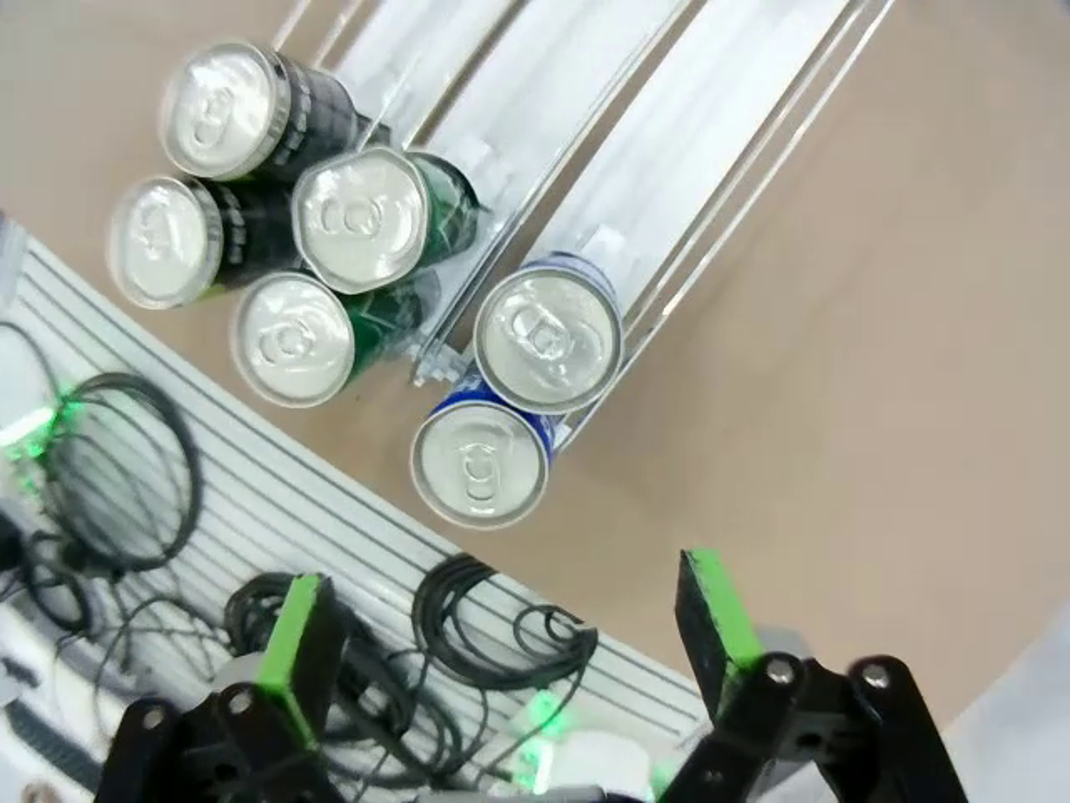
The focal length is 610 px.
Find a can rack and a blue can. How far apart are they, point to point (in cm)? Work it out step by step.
Can rack: at (759, 66), depth: about 28.1 cm
Blue can: at (480, 459), depth: about 22.0 cm
Gap in the image plane: about 25.4 cm
Depth gap = 28.1 - 22.0 = 6.1 cm
Distance = sqrt(gap in the image plane^2 + depth gap^2) = sqrt(25.4^2 + 6.1^2) = 26.1 cm
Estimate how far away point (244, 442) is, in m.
0.549
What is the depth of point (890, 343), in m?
0.331
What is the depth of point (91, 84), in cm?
30.7
